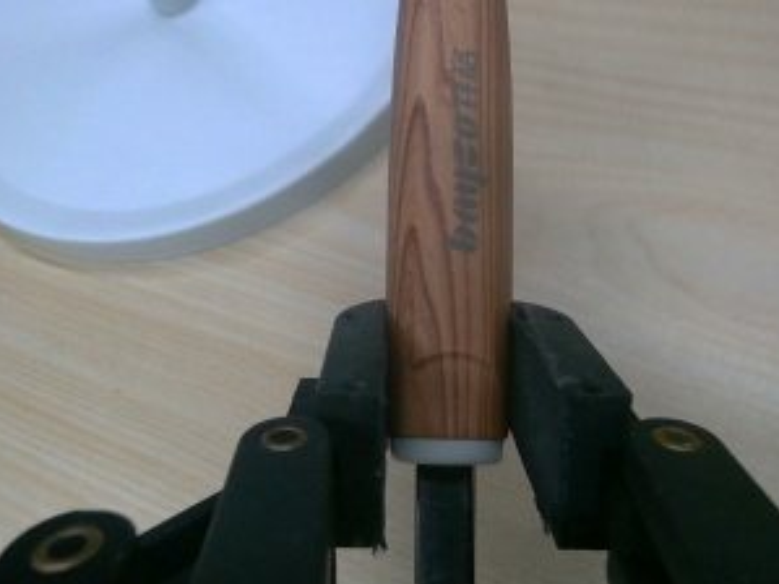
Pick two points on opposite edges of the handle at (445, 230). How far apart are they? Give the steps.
Real span ≈ 2.0 cm
Edges: (388, 230), (508, 232)
Apparent span = √((508 − 388)² + (232 − 230)²) = 120 px
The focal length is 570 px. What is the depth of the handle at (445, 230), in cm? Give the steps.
Distance from the camera = focal length × real span / apparent span = 570 × 2.0 / 120 = 9.5 cm
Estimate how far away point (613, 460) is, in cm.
7.3
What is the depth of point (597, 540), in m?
0.07
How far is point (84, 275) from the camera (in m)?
0.19
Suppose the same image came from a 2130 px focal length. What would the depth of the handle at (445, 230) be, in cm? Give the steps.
Distance from the camera = focal length × real span / apparent span = 2130 × 2.0 / 120 = 35.5 cm
